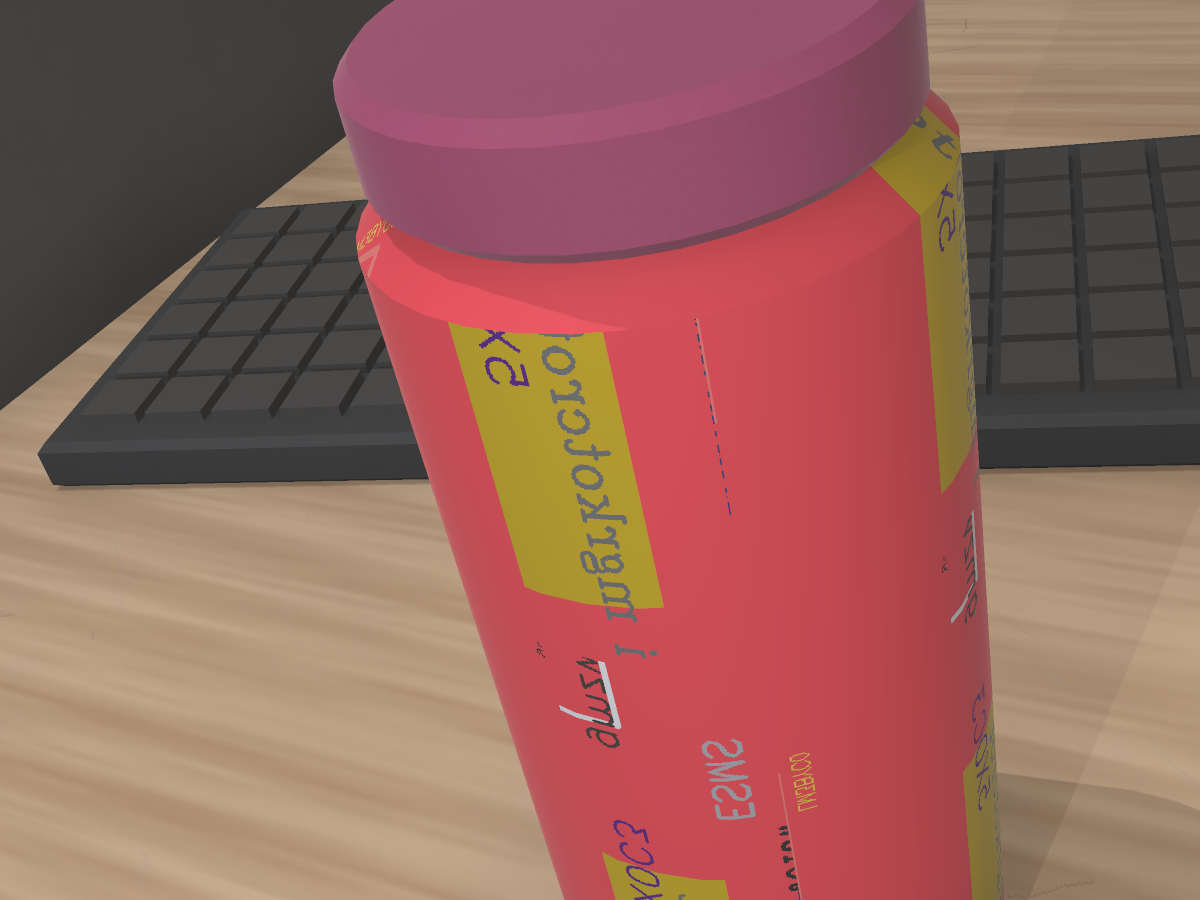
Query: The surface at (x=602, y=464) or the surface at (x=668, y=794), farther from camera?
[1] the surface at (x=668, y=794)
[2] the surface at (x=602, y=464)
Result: [1] the surface at (x=668, y=794)
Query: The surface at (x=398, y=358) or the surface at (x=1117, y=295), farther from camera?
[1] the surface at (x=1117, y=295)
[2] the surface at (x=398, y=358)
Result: [1] the surface at (x=1117, y=295)
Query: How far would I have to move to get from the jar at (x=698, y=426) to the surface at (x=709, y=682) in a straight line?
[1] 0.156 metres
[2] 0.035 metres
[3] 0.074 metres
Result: [2] 0.035 metres
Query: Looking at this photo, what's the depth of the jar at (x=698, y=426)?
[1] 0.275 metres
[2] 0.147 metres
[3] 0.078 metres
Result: [2] 0.147 metres
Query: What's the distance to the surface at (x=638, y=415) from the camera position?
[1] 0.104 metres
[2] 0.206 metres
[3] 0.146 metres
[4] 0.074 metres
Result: [3] 0.146 metres
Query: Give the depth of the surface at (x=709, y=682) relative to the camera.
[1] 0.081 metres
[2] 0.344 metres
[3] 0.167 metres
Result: [3] 0.167 metres
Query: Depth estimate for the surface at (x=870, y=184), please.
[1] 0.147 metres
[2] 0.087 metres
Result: [1] 0.147 metres
